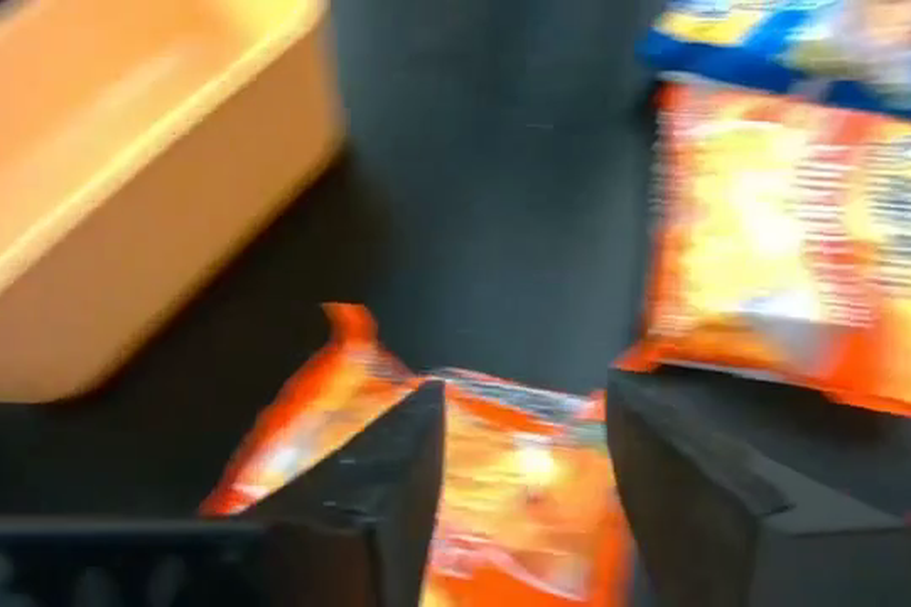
Estimate how far the orange bin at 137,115 sits to the left or right of the gripper tips. [cm]
17.9 cm to the left
wrist camera: gripper needs up or down to point at the orange bin?
up
In the approach direction, what's the distance between the fingertips and the orange bin, in cm?
18.6 cm
What left-right and up-down translation of the end effector aligns it with the orange Maruchan noodle packet at 819,289, leaving depth alone, in cm?
10.2 cm to the right; 0.0 cm up
